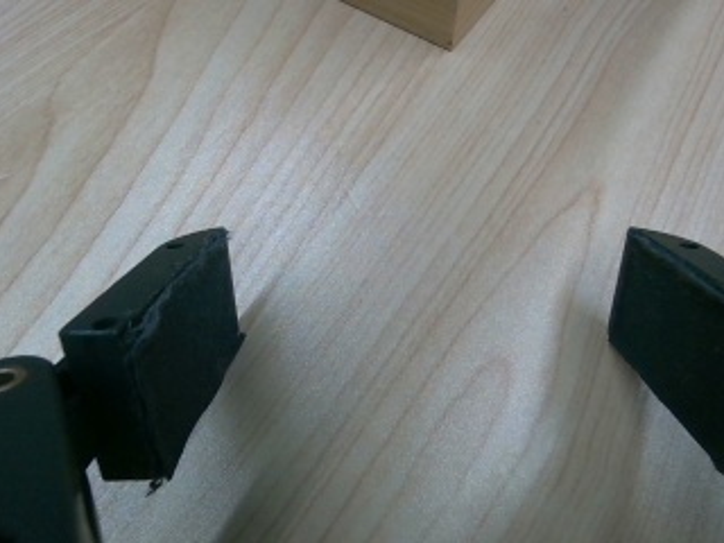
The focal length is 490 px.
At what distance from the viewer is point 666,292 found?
75mm

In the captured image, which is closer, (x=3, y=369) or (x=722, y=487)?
(x=3, y=369)

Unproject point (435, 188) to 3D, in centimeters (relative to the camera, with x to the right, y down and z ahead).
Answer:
(1.7, -1.9, 11.5)

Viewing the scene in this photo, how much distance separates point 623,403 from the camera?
0.092m

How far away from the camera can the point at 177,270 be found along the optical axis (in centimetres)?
7.8

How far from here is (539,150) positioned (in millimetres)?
118

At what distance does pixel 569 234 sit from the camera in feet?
0.355

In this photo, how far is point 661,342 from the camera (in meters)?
0.076

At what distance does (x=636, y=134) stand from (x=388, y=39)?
71 millimetres

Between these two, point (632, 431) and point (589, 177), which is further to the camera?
point (589, 177)

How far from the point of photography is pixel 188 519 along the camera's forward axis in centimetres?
8.8

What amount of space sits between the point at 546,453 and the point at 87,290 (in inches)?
3.92

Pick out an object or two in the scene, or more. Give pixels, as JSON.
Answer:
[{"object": "box", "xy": [424, 16]}]

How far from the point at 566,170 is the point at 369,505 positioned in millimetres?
86

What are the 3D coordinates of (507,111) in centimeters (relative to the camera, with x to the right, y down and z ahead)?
(3.7, -4.1, 12.4)

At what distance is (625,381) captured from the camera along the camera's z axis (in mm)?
94

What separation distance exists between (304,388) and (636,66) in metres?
0.121

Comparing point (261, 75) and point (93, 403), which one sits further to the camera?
point (261, 75)
